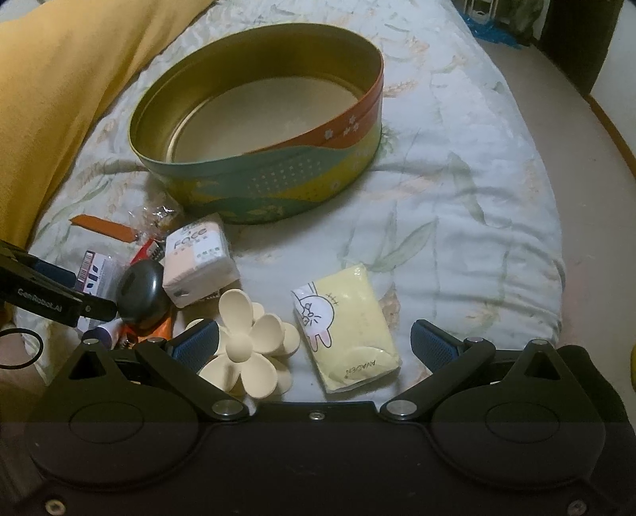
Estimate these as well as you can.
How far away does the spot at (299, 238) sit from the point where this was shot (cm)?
Around 26.7 centimeters.
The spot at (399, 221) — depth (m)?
It's about 0.262 meters away.
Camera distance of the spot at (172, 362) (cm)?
Depth: 7.4 centimeters.
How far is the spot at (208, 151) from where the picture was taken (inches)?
Roughly 12.8 inches from the viewpoint.
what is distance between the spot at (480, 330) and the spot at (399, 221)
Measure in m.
About 0.120 meters apart.
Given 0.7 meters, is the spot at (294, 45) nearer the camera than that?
yes
